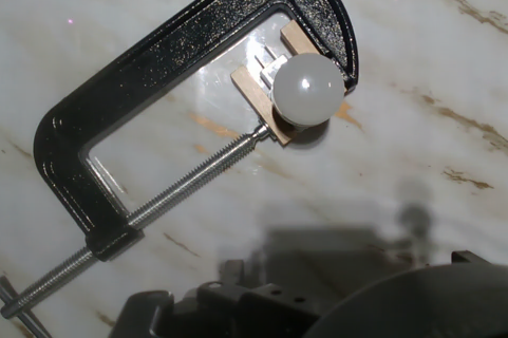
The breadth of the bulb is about 47 millimetres.
